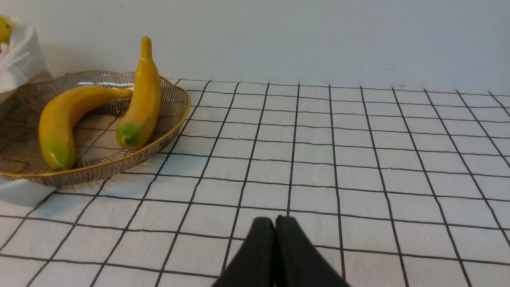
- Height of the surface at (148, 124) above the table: 1.0 inches
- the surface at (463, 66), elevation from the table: 1.6 inches
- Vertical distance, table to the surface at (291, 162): 0.0 inches
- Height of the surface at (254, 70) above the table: 0.7 inches
